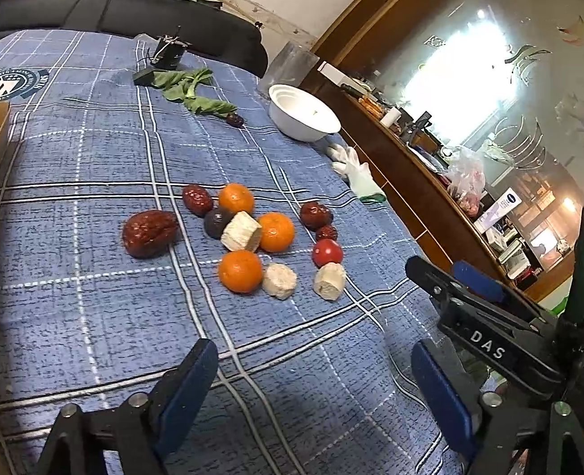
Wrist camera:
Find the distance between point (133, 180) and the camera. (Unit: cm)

21 centimeters.

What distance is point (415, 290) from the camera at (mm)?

312 millimeters.

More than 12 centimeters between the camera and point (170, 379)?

Nope.

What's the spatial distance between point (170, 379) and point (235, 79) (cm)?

63 centimeters.

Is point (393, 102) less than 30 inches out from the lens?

Nope.

